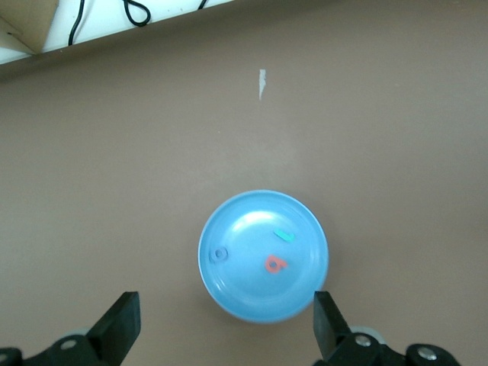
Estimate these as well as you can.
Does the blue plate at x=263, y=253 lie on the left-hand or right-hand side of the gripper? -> My answer: right.
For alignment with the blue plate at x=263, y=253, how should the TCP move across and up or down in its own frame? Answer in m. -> Move 0.037 m right and 0.070 m down.
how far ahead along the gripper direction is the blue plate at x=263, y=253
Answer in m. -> Roughly 0.296 m.
